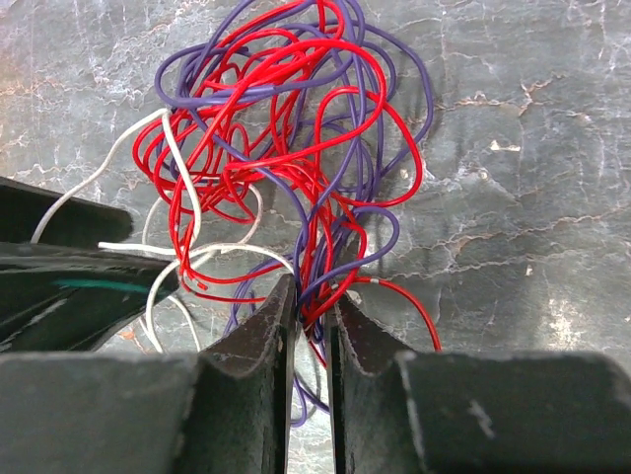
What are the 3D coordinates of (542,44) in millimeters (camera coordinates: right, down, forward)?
(73, -61, 121)

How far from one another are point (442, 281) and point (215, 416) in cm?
11.0

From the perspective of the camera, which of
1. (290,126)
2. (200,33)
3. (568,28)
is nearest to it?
(568,28)

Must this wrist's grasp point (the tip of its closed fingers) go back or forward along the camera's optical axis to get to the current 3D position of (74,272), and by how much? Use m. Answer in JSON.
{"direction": "back", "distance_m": 0.032}

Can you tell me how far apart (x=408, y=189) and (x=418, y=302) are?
0.136 ft

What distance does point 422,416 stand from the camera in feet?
0.111

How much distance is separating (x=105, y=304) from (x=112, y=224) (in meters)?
0.058

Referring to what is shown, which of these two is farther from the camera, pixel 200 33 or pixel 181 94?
pixel 200 33

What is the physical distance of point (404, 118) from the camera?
141mm

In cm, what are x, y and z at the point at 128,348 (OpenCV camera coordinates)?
(-10.2, 6.1, 21.1)

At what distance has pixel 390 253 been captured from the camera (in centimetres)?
14.5

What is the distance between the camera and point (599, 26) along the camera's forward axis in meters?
0.115

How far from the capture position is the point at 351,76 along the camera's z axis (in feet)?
0.493

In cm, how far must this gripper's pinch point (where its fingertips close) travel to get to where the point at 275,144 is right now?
5.7

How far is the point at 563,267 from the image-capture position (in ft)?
0.396

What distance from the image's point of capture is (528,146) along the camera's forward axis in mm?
124

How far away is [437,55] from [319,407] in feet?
0.470

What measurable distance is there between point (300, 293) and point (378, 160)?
57 millimetres

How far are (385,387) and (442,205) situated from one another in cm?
10.6

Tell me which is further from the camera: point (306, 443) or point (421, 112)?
point (306, 443)

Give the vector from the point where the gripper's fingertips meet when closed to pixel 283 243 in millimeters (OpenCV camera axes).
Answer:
(-11, -16, 16)

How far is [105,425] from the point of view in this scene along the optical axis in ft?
0.100

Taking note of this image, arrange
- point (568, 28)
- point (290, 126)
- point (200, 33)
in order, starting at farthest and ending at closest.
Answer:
point (200, 33) > point (290, 126) > point (568, 28)

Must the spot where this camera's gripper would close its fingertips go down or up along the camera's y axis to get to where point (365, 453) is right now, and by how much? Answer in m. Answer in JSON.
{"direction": "down", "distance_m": 0.017}

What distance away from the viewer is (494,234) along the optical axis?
12.9cm

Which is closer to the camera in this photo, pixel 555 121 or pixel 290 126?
pixel 555 121

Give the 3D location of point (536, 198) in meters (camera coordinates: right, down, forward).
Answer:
(0.072, -0.012, 0.123)
